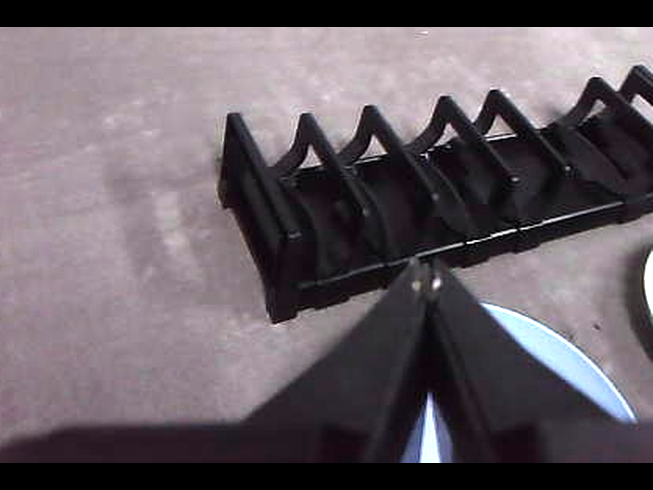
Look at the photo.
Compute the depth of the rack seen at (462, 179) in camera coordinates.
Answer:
Somewhere near 55.2 centimeters.
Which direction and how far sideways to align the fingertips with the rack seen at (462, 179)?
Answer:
Roughly 2.8 centimeters right for the rack seen at (462, 179).
